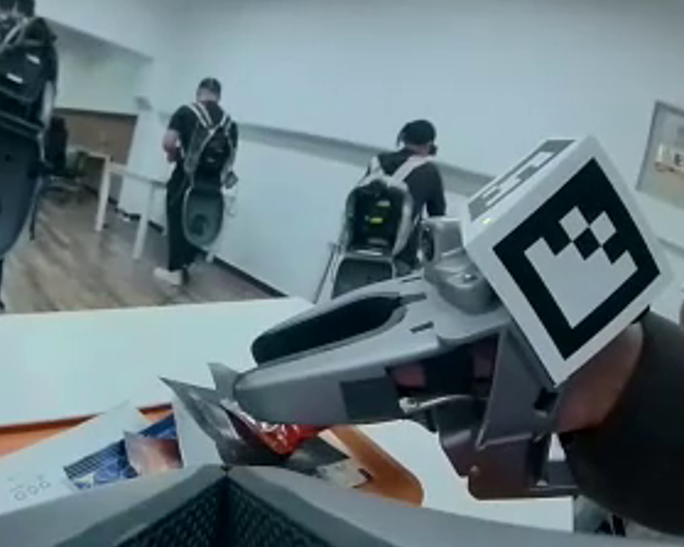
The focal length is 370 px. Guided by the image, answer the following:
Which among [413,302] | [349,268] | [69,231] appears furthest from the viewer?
[69,231]

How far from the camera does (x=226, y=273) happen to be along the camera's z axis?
3.385 meters

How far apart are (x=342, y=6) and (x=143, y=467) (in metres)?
3.542

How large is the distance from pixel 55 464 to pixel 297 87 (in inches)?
133.64

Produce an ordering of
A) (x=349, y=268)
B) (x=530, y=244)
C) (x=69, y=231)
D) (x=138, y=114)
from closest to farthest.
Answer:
(x=530, y=244) → (x=349, y=268) → (x=69, y=231) → (x=138, y=114)

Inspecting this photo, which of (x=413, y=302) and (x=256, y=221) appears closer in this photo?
(x=413, y=302)

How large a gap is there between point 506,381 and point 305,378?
83 mm

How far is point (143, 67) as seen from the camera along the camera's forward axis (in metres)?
3.888

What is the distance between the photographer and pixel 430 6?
2.514 meters

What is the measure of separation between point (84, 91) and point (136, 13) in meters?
1.434

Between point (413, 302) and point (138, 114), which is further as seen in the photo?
point (138, 114)

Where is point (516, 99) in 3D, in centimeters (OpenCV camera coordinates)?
(116.2, -109.5, 233.1)

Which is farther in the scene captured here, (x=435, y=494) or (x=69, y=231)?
(x=69, y=231)

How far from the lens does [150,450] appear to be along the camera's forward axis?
145 mm

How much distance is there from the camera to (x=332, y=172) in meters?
2.982

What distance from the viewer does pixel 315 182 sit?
3.052 metres

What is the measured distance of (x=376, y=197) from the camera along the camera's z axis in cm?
189.3

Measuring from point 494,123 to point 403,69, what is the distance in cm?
77.1

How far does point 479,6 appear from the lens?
235.8cm

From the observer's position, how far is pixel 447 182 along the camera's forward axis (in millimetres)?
2593

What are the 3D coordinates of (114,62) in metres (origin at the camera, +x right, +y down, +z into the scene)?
(-2.819, -2.899, 3.906)

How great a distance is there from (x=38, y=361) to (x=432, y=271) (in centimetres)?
35.2

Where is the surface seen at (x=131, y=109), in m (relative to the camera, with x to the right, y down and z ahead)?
(-2.642, -2.247, 4.121)
